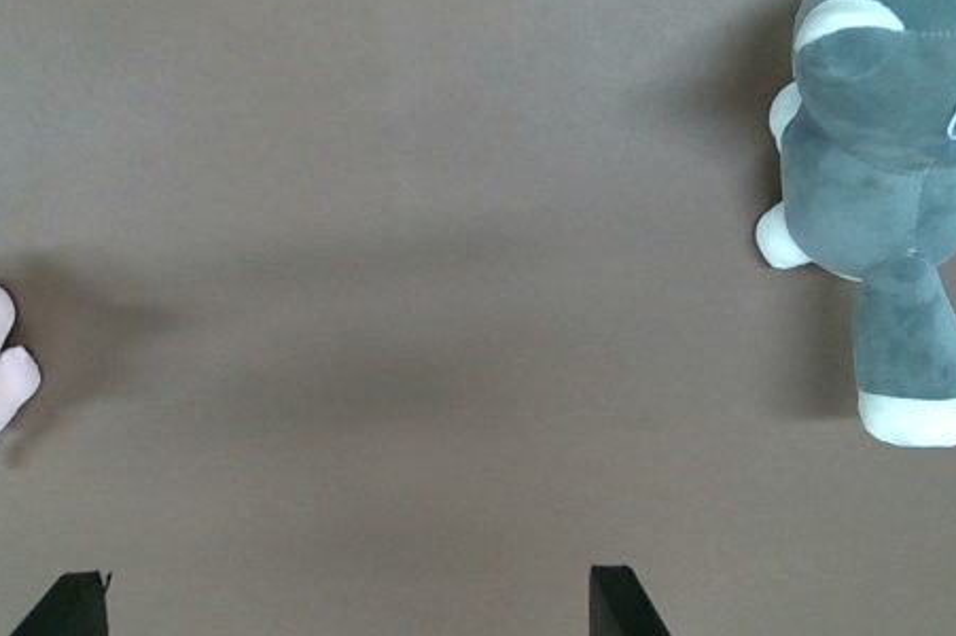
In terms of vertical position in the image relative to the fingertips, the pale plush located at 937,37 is further up.
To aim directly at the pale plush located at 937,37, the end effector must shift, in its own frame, up.
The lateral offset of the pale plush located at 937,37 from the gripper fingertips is 23.5 cm to the right.
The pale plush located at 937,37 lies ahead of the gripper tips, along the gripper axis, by 19.0 cm.
